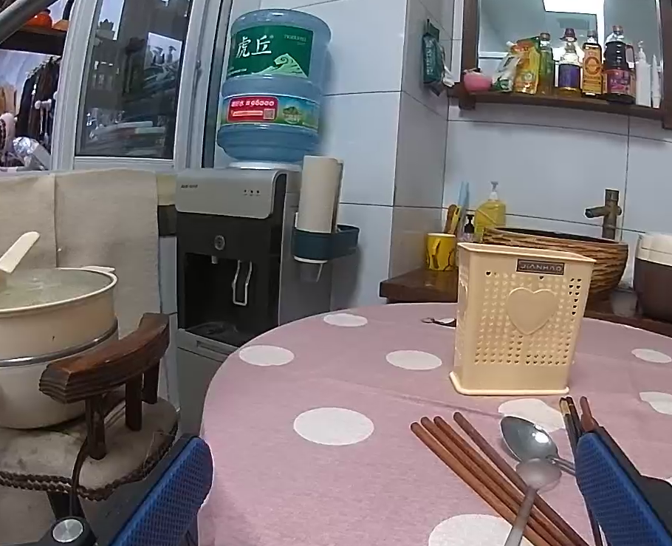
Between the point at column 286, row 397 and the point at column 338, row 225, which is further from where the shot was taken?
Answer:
the point at column 338, row 225
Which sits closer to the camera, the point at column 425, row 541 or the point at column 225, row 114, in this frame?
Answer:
the point at column 425, row 541
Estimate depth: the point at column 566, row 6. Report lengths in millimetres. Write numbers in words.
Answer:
one thousand one hundred fifty-four millimetres
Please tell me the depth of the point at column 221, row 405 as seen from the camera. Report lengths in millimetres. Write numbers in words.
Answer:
four hundred eleven millimetres
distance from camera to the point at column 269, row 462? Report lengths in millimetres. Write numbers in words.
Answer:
three hundred twenty-three millimetres
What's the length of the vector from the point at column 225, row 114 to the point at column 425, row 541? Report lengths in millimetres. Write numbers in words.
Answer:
one thousand thirty-two millimetres
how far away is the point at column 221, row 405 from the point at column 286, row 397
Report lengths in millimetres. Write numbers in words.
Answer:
sixty-six millimetres
